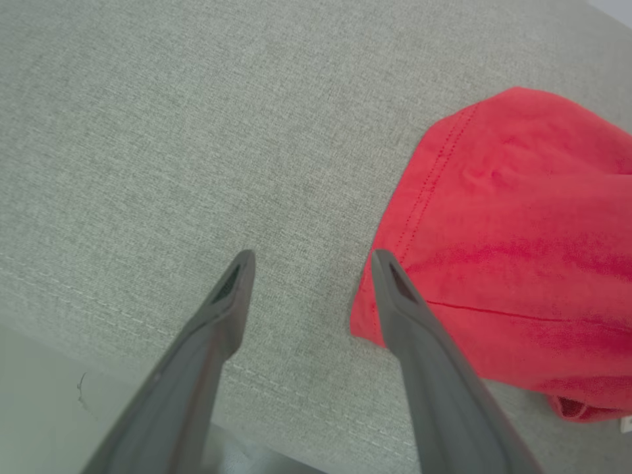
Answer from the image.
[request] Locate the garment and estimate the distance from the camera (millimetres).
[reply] (546, 250), 148 mm
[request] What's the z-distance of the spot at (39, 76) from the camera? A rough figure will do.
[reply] 164 mm.
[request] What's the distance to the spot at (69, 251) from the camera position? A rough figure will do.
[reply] 143 mm.
